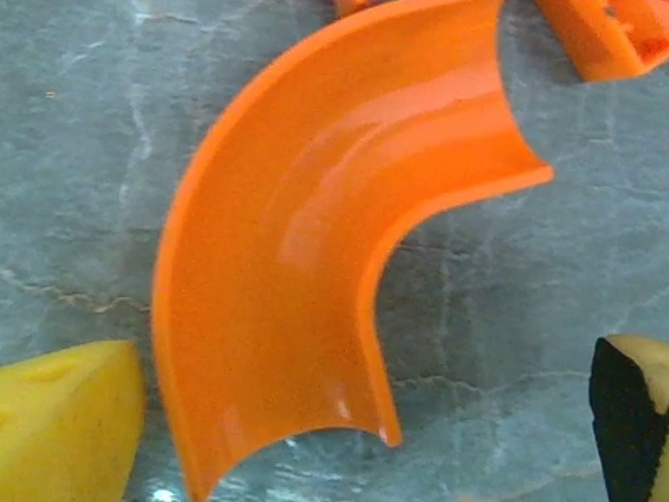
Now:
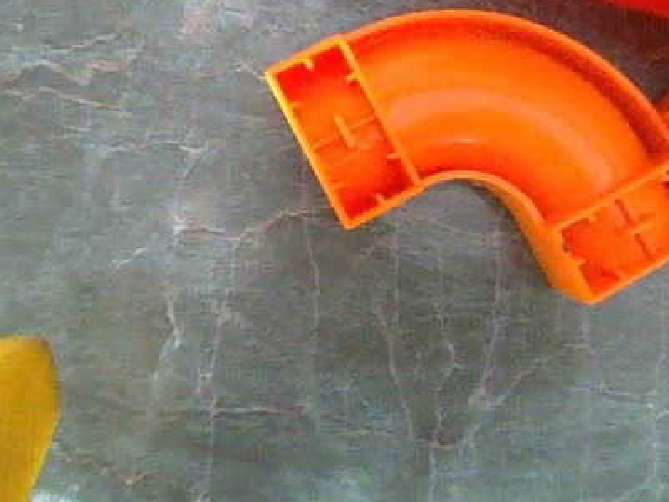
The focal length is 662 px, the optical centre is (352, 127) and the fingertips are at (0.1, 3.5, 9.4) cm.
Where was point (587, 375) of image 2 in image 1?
[611, 173]
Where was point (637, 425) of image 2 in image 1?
[666, 225]
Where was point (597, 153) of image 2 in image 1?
out of view
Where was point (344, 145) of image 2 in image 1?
out of view
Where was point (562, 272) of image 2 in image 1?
[605, 41]
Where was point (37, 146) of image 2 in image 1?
out of view
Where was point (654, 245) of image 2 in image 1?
out of view
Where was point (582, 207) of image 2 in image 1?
out of view
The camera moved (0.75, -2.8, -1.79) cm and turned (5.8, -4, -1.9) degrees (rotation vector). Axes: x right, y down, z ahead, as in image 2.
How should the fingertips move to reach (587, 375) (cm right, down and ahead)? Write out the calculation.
In image 1: (611, 173)
Lens distortion: small
Without the rotation = (611, 173) rotated by (-5.8, 4, 1.9) degrees = (667, 253)
Shift in y = 253 - 375 = -122 px
Pixels from centre = 253 - 127 = 126 px
Depth = (focal length × move down - pixels from centre × move ahead) / shift = (662 × (-2.8) - 126 × (-1.79)) / (-122) = (-1853.6 - (-225.54)) / (-122) = -1628.06 / (-122) = 13.3 cm
Right of the camera = (x - centre x) × depth / focal length = (587 - 352) × 13.3 / 662 = 4.7 cm
Down from the camera = (y - centre y) × depth / focal length = (375 - 127) × 13.3 / 662 = 5.0 cm
Offset = (right, down, depth) - fingertips = (4.7, 5.0, 13.3) - (0.1, 3.5, 9.4) = (4.6, 1.5, 3.9) cm
Would closing now pinch that exact spot? no
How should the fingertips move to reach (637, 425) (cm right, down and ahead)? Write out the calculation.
In image 1: (666, 225)
Lens distortion: small
Without the rotation = (666, 225) rotated by (-5.8, 4, 1.9) degrees = (728, 312)
Shift in y = 312 - 425 = -113 px
Pixels from centre = 312 - 127 = 185 px
Depth = (focal length × move down - pixels from centre × move ahead) / shift = (662 × (-2.8) - 185 × (-1.79)) / (-113) = (-1853.6 - (-331.15)) / (-113) = -1522.45 / (-113) = 13.5 cm
Right of the camera = (x - centre x) × depth / focal length = (637 - 352) × 13.5 / 662 = 5.8 cm
Down from the camera = (y - centre y) × depth / focal length = (425 - 127) × 13.5 / 662 = 6.1 cm
Offset = (right, down, depth) - fingertips = (5.8, 6.1, 13.5) - (0.1, 3.5, 9.4) = (5.7, 2.6, 4.1) cm
Would closing now pinch that exact spot? no
